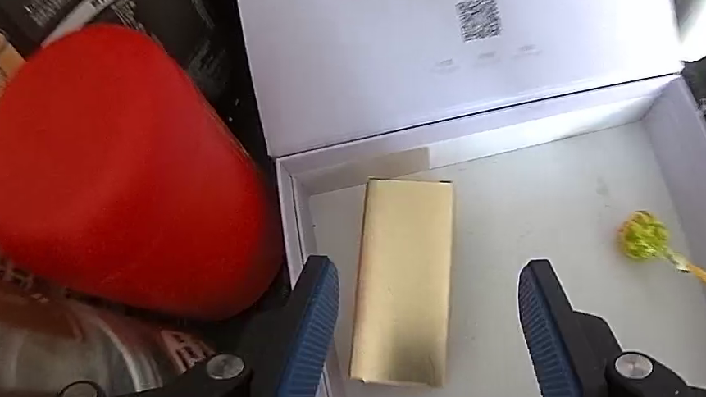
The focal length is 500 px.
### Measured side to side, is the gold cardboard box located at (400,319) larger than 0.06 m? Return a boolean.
False

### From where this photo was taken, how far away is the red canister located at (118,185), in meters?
Roughly 0.138 m.

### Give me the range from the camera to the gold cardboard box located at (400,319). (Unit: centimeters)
Roughly 22.0 cm.

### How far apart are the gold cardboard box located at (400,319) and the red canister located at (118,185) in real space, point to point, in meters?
Roughly 0.136 m.

